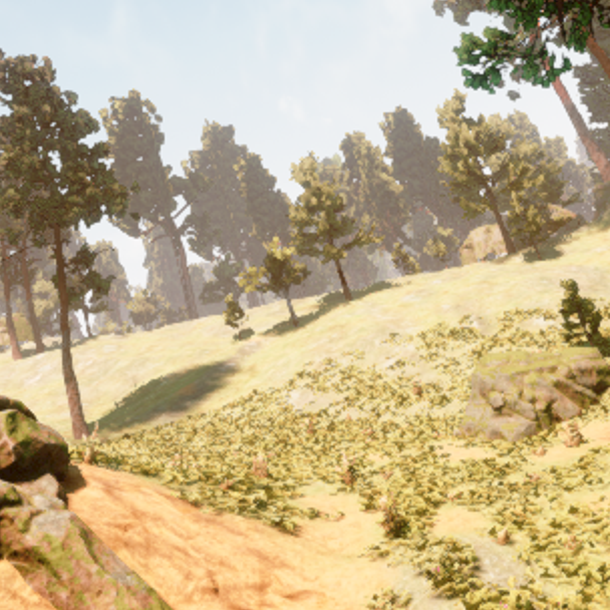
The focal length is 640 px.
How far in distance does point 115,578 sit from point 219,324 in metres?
51.0

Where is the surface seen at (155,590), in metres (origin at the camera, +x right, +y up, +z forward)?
(-2.45, -4.75, 12.68)

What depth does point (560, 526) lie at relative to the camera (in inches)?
587

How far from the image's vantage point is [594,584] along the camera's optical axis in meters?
12.8

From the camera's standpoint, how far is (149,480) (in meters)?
17.0

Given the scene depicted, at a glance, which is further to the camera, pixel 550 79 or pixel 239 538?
pixel 239 538

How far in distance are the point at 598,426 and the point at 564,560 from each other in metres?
8.93

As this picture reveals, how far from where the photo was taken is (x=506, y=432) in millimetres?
22640

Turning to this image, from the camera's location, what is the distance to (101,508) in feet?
46.8

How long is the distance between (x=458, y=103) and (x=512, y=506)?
163 feet

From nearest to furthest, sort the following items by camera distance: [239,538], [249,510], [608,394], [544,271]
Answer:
[239,538] < [249,510] < [608,394] < [544,271]

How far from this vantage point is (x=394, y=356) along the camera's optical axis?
35755 mm

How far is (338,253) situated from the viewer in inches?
2223

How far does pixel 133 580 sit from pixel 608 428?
49.9 ft

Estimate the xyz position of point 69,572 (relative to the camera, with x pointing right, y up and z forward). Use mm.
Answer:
(-3687, -4146, 12002)

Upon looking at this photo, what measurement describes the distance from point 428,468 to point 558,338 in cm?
1503

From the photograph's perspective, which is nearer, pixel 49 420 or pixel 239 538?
pixel 239 538

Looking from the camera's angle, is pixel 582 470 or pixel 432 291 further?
pixel 432 291

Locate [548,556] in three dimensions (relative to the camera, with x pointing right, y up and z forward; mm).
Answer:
(5140, -5063, 13955)

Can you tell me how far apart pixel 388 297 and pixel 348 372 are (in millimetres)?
13690

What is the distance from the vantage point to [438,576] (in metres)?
13.3

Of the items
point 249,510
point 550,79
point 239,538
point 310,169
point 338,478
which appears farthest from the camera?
point 310,169

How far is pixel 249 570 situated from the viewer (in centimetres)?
1412
